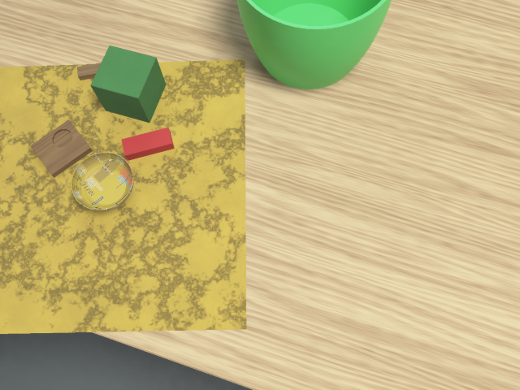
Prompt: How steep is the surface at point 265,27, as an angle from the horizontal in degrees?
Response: 88 degrees

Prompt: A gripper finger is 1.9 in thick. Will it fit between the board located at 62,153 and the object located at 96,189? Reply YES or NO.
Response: NO

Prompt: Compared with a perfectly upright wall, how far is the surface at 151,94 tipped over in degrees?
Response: 0 degrees

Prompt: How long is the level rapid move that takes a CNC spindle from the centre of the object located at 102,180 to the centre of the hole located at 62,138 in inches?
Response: 4.4 in

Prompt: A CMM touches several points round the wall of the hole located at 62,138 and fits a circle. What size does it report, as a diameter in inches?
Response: 1.3 in

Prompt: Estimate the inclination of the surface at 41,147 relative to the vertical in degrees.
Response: 90 degrees

